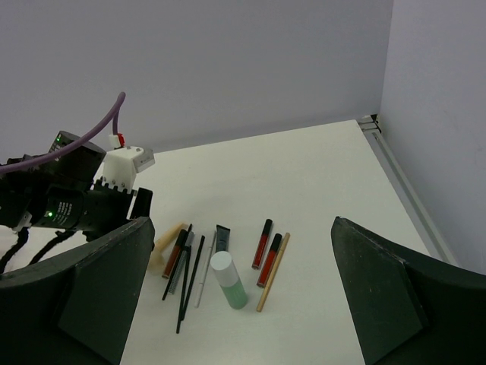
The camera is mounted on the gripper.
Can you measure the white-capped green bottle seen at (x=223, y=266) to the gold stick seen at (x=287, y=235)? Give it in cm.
They're about 18.6 centimeters apart.
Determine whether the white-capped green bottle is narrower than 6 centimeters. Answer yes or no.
Yes
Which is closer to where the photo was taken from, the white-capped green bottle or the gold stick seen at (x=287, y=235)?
The white-capped green bottle, I think.
